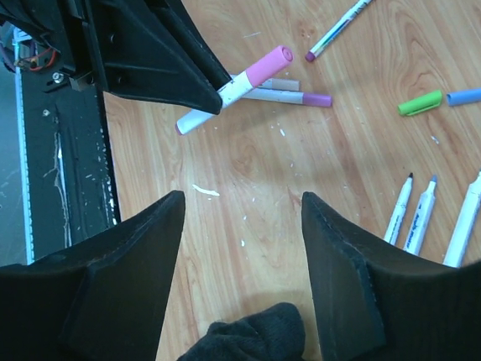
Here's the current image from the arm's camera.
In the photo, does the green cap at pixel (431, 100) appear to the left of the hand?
no
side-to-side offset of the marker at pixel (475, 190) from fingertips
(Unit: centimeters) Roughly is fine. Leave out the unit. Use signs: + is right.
20
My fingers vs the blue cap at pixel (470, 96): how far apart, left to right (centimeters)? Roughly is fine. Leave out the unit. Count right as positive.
21
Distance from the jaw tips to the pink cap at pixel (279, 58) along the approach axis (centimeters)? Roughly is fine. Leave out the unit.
8
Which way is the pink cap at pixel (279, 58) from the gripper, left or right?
right
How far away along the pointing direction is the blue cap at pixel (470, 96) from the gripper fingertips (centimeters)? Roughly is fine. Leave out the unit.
16
